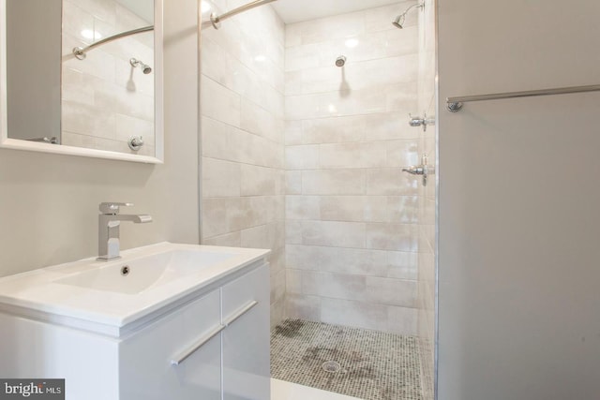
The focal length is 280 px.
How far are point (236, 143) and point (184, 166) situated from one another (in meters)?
0.49

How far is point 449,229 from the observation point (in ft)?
3.55

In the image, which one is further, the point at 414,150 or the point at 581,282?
the point at 414,150

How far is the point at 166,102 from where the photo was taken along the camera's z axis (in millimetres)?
1319

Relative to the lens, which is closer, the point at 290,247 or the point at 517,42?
the point at 517,42

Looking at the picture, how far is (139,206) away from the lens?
46.1 inches

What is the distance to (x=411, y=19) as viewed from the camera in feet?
7.02

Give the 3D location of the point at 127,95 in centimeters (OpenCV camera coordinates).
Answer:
(-69, -42, 112)

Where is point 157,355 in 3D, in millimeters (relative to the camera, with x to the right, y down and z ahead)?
(-311, 339, 606)

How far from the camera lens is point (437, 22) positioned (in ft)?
3.58

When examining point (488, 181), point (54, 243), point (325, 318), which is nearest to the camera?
point (54, 243)

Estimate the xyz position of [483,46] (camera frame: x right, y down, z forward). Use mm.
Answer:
(679, -569, 1030)

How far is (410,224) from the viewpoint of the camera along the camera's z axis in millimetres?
2207

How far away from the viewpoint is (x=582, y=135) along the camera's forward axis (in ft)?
3.10

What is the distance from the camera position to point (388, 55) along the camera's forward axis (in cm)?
222

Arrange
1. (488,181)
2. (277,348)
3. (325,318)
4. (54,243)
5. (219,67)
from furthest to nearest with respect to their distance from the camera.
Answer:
(325,318) → (277,348) → (219,67) → (488,181) → (54,243)

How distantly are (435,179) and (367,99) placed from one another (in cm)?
139

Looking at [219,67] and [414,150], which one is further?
[414,150]

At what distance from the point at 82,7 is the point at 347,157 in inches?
72.5

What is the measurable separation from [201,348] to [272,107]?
1946 mm

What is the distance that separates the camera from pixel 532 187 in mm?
988

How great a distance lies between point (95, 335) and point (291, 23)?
2.70 meters

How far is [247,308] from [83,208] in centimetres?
66
